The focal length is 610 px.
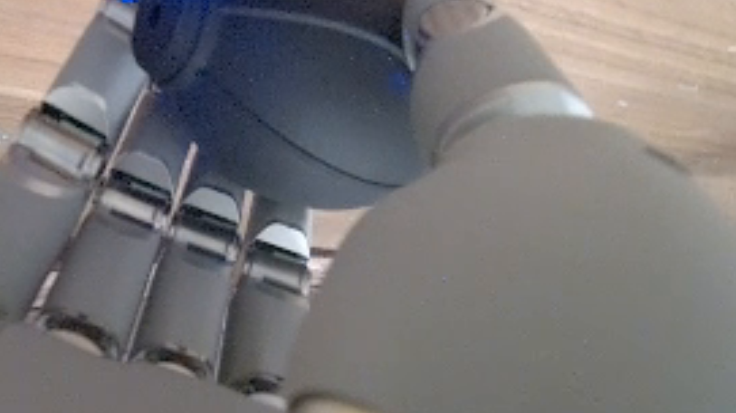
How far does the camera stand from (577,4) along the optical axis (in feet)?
0.697

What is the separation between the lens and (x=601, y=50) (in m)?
0.246

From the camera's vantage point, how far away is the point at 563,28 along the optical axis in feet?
0.748

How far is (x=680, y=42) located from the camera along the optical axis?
243 mm
